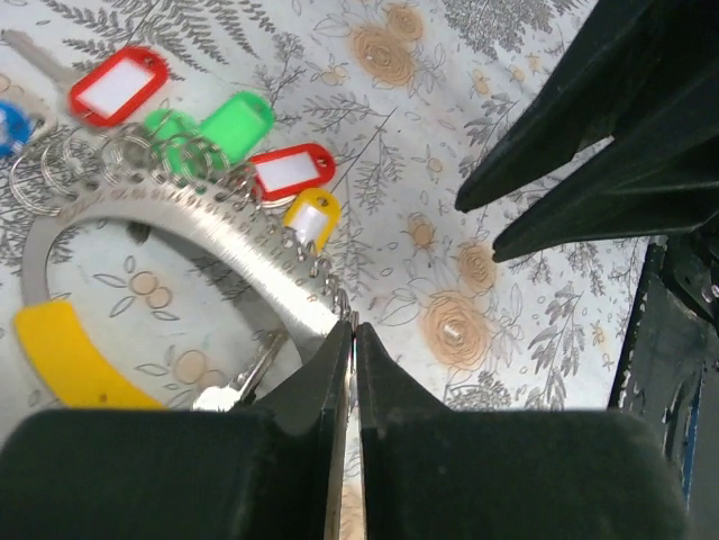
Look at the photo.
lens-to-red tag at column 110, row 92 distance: 18cm.
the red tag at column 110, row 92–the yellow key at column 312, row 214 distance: 10cm.
